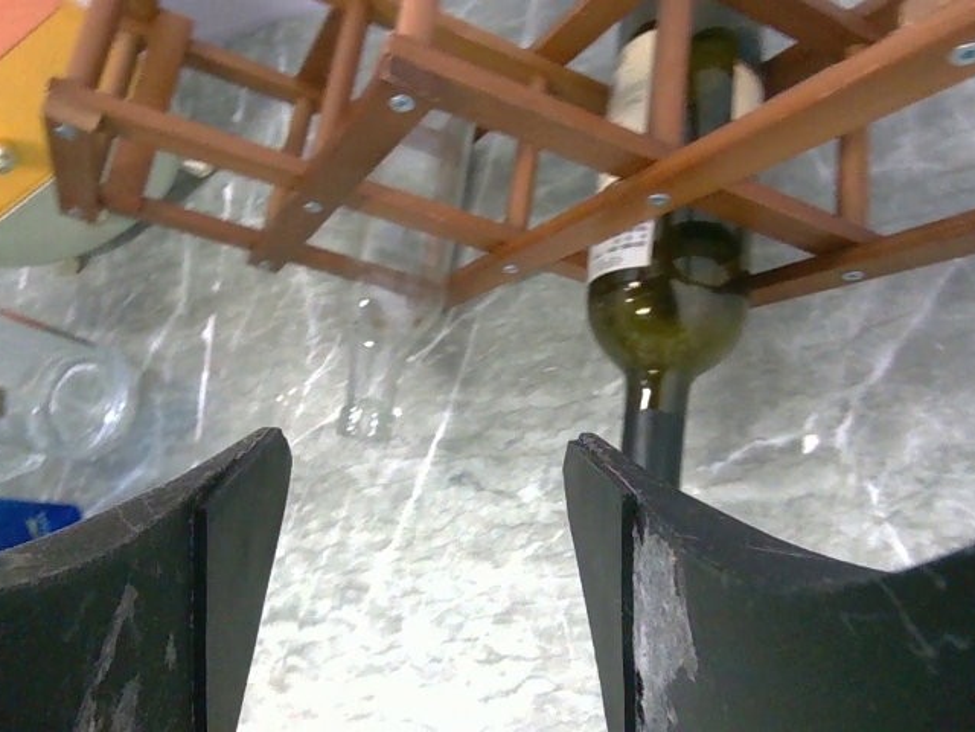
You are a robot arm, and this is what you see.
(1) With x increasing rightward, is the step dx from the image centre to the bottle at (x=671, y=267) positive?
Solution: Yes.
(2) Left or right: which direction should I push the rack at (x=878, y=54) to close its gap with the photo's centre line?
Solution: Left.
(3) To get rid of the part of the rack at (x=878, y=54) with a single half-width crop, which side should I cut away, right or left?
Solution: Right.
